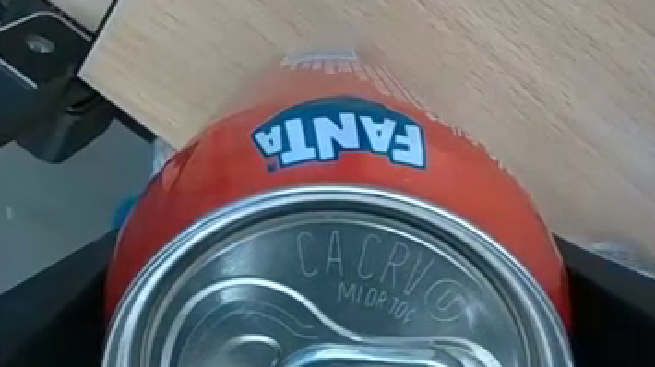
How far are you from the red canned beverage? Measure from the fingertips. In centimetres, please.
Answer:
About 3.8 centimetres from the red canned beverage.
